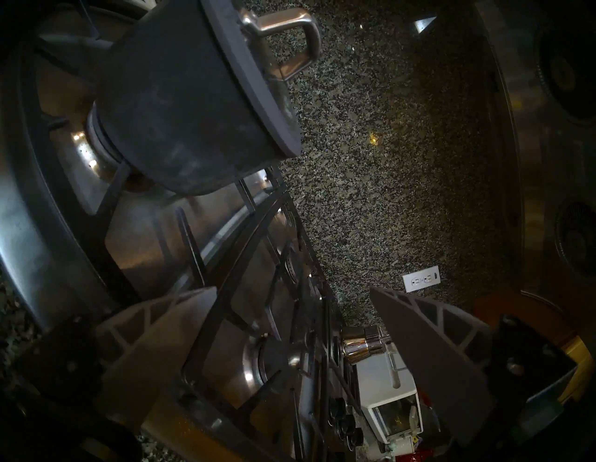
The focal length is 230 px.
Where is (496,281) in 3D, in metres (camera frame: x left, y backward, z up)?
(-0.673, -0.652, -0.175)

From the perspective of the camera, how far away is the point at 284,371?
0.267 m

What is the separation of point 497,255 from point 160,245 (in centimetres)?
86.7

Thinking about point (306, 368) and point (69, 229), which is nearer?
point (69, 229)

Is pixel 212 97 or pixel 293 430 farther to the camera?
pixel 293 430

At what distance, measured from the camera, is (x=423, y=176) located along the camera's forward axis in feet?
1.842

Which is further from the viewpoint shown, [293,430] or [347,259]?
[347,259]

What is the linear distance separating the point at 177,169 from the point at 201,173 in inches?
0.62

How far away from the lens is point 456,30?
40.6cm

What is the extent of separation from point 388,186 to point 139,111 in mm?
579

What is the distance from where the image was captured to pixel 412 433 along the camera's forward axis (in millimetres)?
717

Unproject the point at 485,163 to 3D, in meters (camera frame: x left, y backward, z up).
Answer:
(-0.503, -0.522, 0.174)

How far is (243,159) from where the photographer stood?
15.0 cm

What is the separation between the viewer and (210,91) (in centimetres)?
11.1

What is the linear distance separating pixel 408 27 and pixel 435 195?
1.378 ft

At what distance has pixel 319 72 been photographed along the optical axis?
498 mm

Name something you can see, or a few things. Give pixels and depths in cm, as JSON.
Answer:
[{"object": "pot", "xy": [181, 97], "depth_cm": 11.2}]

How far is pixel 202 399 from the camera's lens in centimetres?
13.5
